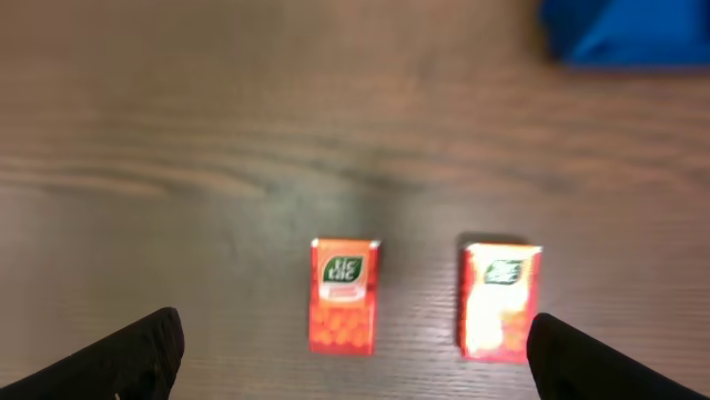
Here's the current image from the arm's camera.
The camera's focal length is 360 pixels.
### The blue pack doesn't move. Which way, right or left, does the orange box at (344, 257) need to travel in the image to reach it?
right

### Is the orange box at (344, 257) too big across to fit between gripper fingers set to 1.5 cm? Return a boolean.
true

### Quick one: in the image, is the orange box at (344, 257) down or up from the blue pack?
down

